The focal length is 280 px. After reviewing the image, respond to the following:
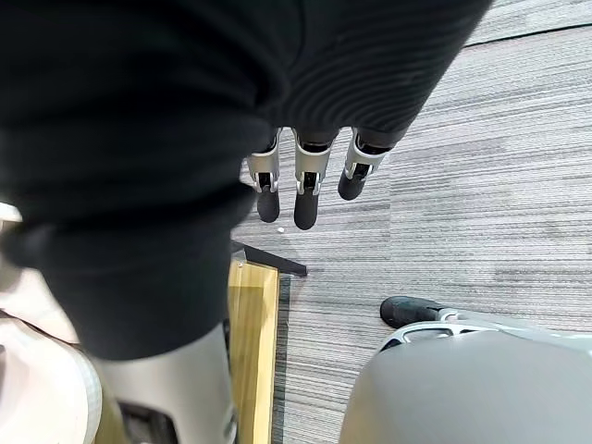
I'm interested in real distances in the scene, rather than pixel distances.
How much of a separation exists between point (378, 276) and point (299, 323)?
0.204 metres

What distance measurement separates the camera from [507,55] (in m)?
0.545

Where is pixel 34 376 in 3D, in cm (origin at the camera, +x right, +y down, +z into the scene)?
(-20.3, 11.7, 22.0)

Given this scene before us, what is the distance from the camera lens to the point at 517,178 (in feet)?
1.643

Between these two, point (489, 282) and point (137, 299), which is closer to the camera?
point (137, 299)

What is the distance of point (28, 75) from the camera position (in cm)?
3.0

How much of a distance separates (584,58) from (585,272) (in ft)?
1.270

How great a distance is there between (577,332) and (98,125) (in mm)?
641

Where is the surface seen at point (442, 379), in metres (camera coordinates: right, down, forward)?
(0.069, 0.066, 0.124)

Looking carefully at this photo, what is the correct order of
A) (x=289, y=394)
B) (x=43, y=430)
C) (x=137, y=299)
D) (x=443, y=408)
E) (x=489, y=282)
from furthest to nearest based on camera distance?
(x=289, y=394), (x=489, y=282), (x=43, y=430), (x=443, y=408), (x=137, y=299)

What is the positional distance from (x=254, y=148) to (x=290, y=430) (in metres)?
0.685

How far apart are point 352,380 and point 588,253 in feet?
1.490

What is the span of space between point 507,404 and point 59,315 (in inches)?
11.64

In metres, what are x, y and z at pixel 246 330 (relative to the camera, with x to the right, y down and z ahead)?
(-0.082, 0.196, 0.549)

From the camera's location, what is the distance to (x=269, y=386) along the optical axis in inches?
20.69

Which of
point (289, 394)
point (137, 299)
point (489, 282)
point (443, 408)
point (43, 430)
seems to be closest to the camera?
point (137, 299)

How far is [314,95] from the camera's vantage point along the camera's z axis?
61 millimetres

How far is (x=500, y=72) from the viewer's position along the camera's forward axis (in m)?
0.546

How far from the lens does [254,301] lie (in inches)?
21.90

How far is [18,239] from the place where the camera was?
0.045m

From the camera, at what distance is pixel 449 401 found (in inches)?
4.40

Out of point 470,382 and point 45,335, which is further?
point 45,335

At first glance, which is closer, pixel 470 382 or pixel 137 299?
pixel 137 299
